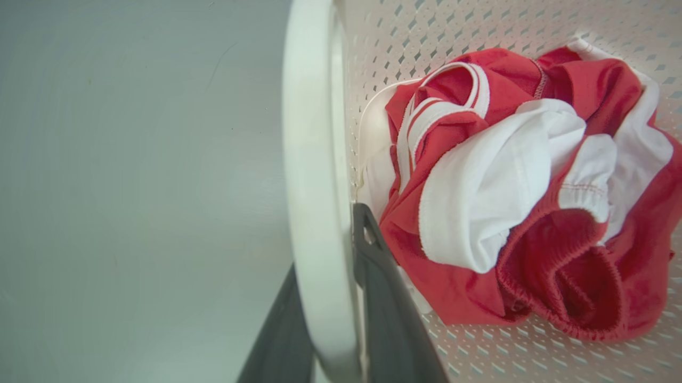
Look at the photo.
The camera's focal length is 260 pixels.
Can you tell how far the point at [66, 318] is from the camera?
Roughly 0.204 metres from the viewpoint.
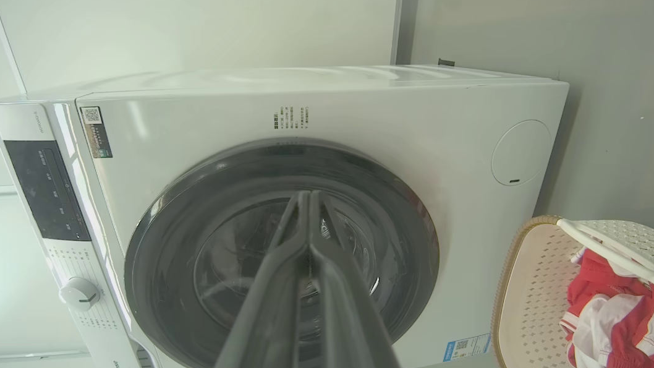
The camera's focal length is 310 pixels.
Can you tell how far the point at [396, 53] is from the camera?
Roughly 0.999 metres from the viewpoint.
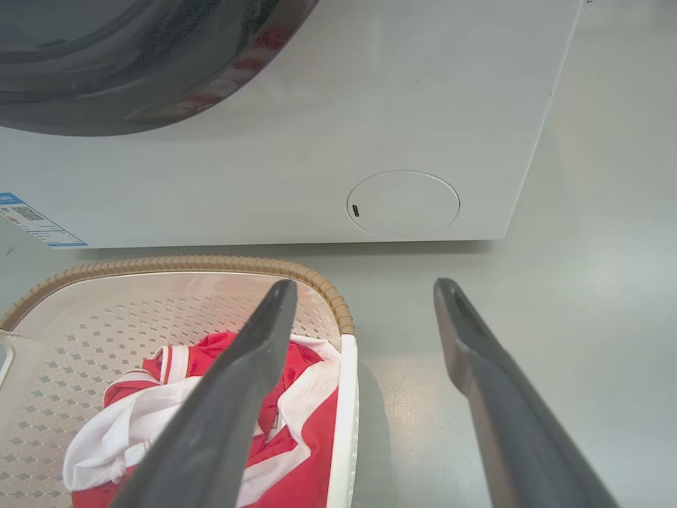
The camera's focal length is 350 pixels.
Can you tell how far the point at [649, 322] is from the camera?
Roughly 0.288 metres from the viewpoint.
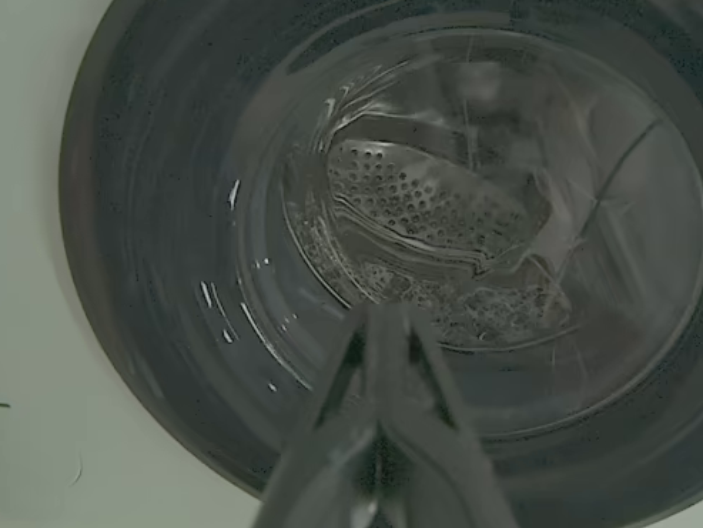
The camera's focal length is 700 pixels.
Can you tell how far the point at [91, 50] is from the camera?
Roughly 0.385 metres from the viewpoint.
